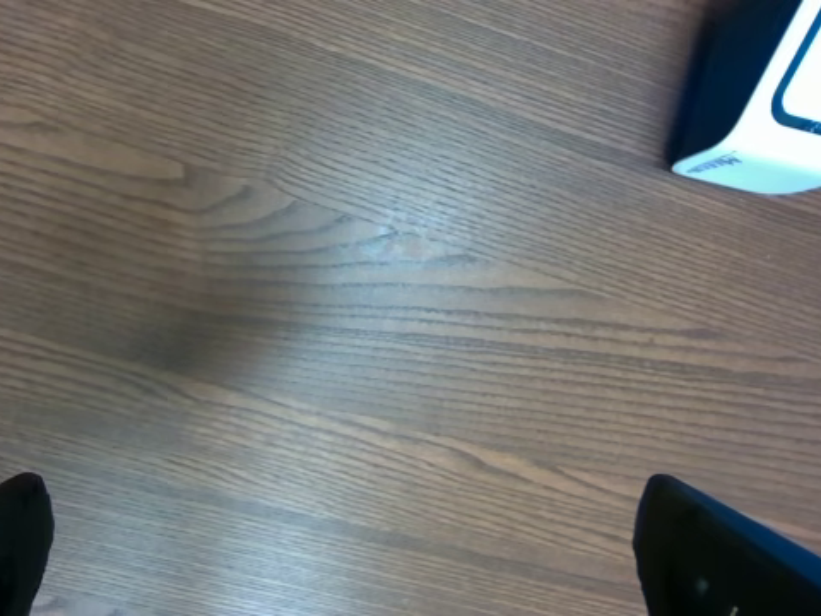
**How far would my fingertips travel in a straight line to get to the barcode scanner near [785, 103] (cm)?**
35.0

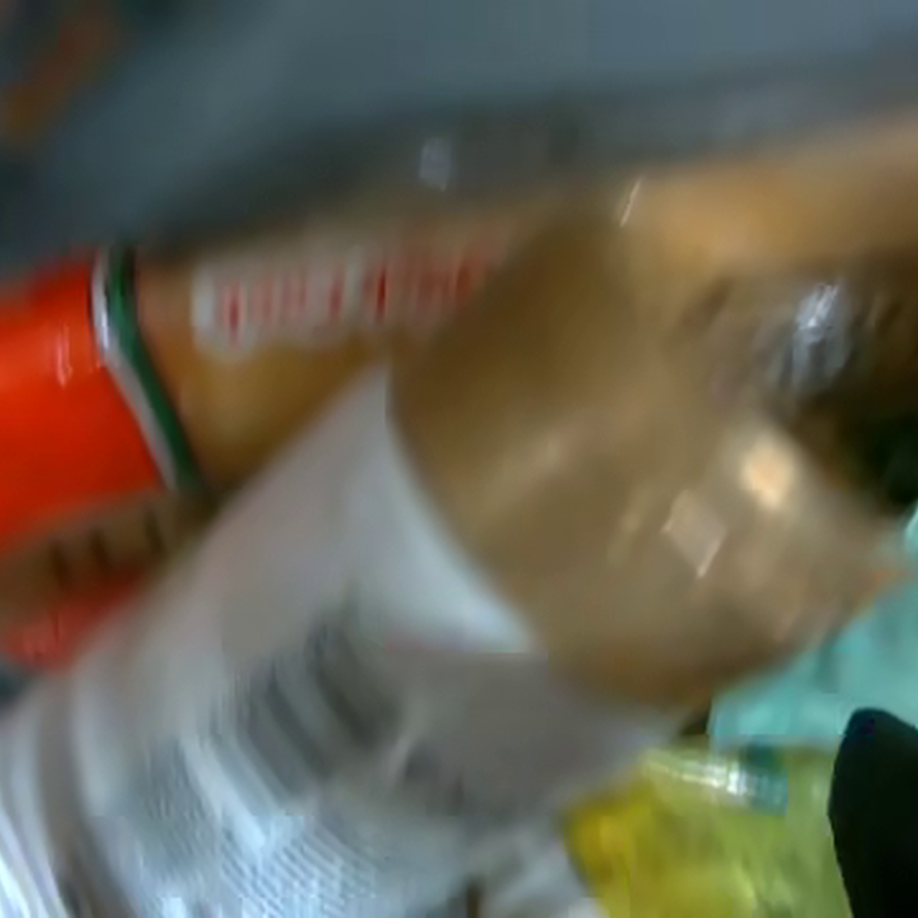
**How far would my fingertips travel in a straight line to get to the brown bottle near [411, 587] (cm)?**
2.7

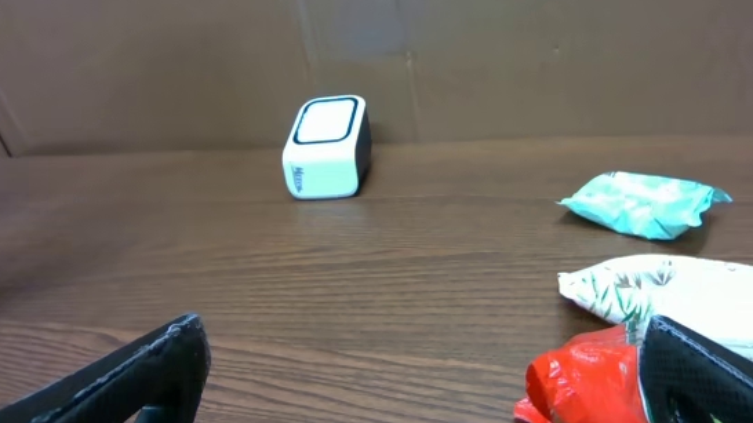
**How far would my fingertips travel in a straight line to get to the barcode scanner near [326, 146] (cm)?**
44.0

